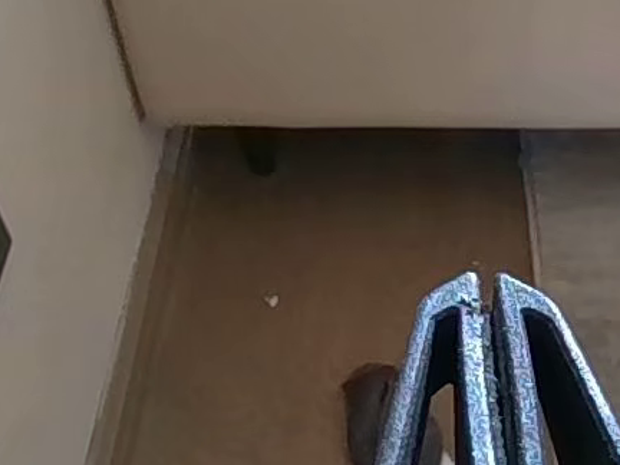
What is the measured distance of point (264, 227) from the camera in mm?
1092

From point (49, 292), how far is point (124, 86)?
28.6 cm

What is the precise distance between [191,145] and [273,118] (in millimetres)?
203

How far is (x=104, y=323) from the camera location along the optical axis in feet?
2.79

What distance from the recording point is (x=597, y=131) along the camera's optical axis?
3.788 feet

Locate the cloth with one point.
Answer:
[366, 409]

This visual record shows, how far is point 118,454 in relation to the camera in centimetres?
86.2

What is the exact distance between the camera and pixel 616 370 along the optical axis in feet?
2.97

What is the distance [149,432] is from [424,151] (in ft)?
1.60

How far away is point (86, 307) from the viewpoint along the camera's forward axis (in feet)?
2.66

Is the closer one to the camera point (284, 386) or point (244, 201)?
point (284, 386)

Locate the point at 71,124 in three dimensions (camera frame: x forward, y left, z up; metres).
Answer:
(0.791, 0.189, 0.083)

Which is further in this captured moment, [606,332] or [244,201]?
[244,201]

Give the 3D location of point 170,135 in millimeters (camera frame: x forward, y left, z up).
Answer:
(1108, 156, 105)

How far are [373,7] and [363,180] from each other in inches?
11.54

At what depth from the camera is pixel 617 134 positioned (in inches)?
45.18

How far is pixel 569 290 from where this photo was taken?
0.98 metres

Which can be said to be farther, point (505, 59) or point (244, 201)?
point (244, 201)
